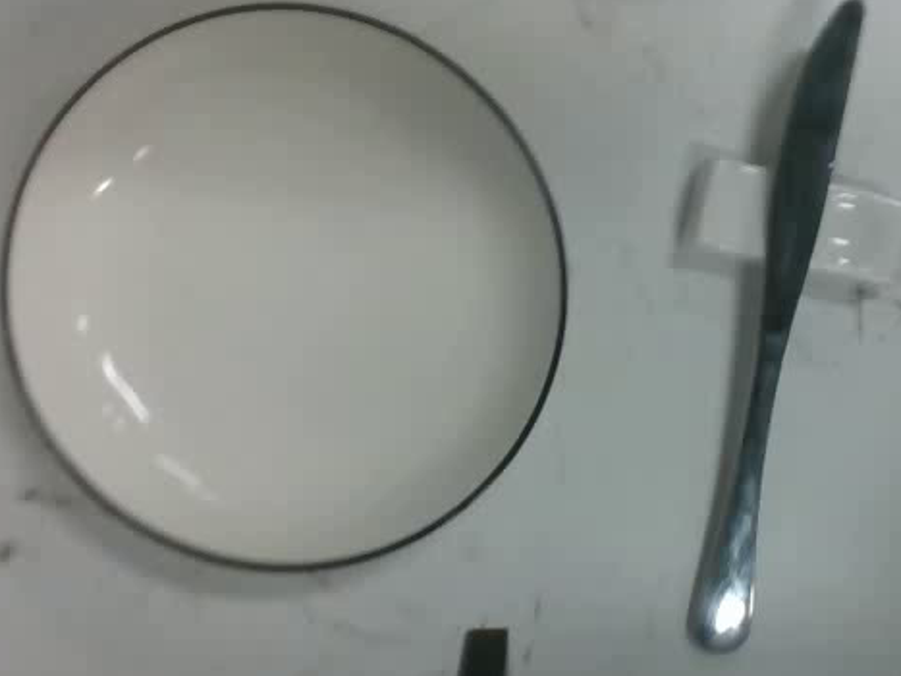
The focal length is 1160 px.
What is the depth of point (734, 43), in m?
0.411
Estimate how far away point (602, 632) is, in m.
0.422
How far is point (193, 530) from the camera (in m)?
0.390
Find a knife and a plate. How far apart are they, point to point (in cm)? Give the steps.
Knife: at (776, 319), depth ≈ 41.2 cm
Plate: at (286, 281), depth ≈ 39.9 cm
Offset across the image ≈ 17.0 cm
Depth offset = 41.2 - 39.9 = 1.3 cm
Total distance = sqrt(offset across the image^2 + depth offset^2) = sqrt(17.0^2 + 1.3^2) = 17.0 cm
